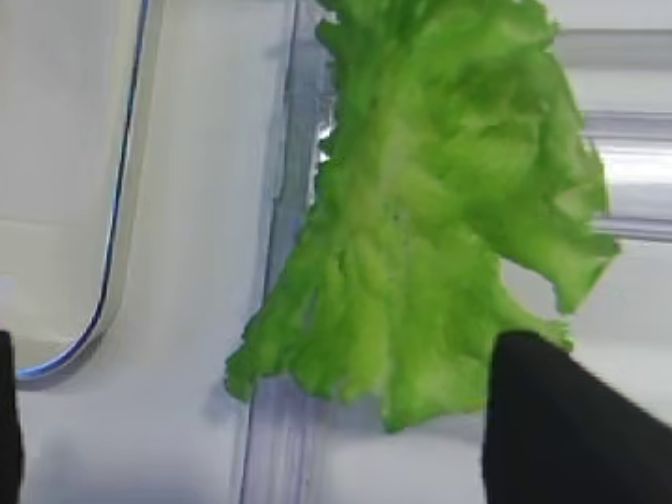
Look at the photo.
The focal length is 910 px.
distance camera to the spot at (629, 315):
255 mm
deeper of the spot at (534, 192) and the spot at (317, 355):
the spot at (317, 355)
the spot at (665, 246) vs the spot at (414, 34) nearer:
the spot at (414, 34)
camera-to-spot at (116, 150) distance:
299 mm
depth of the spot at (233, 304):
285 mm
